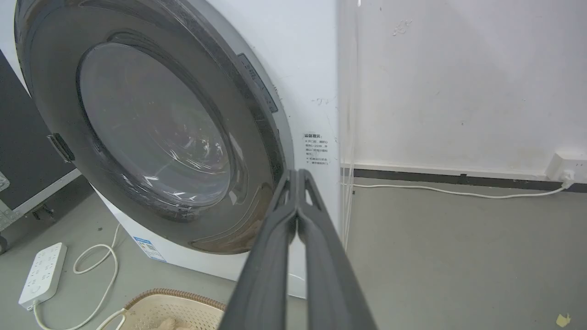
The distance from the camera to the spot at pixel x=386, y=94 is 737 millimeters.
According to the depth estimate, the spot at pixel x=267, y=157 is 264 millimeters from the camera.
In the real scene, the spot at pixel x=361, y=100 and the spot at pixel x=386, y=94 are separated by 81 millimeters, point to point.
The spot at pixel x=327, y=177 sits 309 millimeters from the camera.
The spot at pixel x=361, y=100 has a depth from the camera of 768 millimeters.
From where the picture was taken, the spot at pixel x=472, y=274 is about 576 millimeters away.
